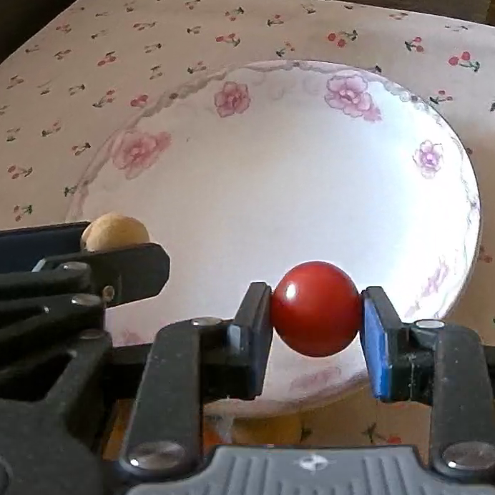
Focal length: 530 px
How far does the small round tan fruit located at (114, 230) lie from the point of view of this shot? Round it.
18 centimetres

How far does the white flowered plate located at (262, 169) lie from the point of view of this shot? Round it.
27 centimetres

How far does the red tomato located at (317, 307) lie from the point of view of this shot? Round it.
13 centimetres

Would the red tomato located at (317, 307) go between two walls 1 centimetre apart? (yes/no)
no

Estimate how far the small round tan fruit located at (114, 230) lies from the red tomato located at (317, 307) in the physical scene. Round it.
9 centimetres

